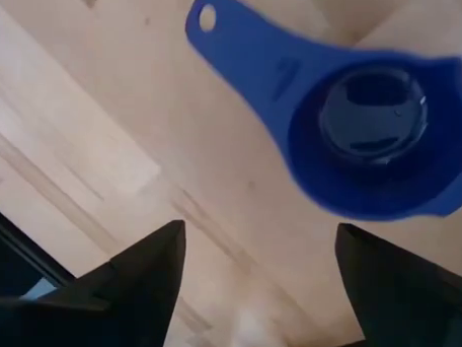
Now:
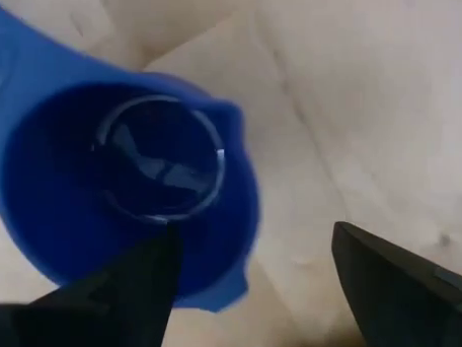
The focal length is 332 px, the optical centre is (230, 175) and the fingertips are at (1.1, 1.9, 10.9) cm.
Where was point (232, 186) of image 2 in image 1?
[448, 120]
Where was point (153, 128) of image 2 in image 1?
[367, 89]
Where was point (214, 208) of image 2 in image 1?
[423, 143]
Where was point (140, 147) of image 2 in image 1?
[357, 106]
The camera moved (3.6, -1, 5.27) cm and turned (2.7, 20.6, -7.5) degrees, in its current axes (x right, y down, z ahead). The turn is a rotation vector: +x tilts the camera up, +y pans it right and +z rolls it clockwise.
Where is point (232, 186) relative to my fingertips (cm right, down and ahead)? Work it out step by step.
In image 1: (448, 120)
Lens distortion: small
Corrected for the turn = (448, 120) rotated by (-2.7, -20.6, 7.5) degrees = (308, 160)
Parallax in x = 308 - 232 = 76 px
Pixels from centre = 308 - 230 = 78 px
Depth = (focal length * move right - pixels from centre * move ahead) / parallax = (332 * 3.6 - 78 * 5.27) / 76 = (1195.2 - 411.06) / 76 = 784.14 / 76 = 10.3 cm
Right of the camera = (x - centre x) * depth / focal length = (232 - 230) * 10.3 / 332 = 0.1 cm
Down from the camera = (y - centre y) * depth / focal length = (186 - 175) * 10.3 / 332 = 0.3 cm
From the fingertips = (right, down, depth) - fingertips = (0.1, 0.3, 10.3) - (1.1, 1.9, 10.9) = (-1.0, -1.6, -0.6) cm
Between the fingers? maybe
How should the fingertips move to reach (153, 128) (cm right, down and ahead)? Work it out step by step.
In image 1: (367, 89)
Lens distortion: small
Corrected for the turn = (367, 89) rotated by (-2.7, -20.6, 7.5) degrees = (248, 121)
Parallax in x = 248 - 153 = 95 px
Pixels from centre = 248 - 230 = 18 px
Depth = (focal length * move right - pixels from centre * move ahead) / parallax = (332 * 3.6 - 18 * 5.27) / 95 = (1195.2 - 94.86) / 95 = 1100.34 / 95 = 11.6 cm
Right of the camera = (x - centre x) * depth / focal length = (153 - 230) * 11.6 / 332 = -2.7 cm
Down from the camera = (y - centre y) * depth / focal length = (128 - 175) * 11.6 / 332 = -1.6 cm
From the fingertips = (right, down, depth) - fingertips = (-2.7, -1.6, 11.6) - (1.1, 1.9, 10.9) = (-3.8, -3.5, 0.7) cm
Between the fingers? no
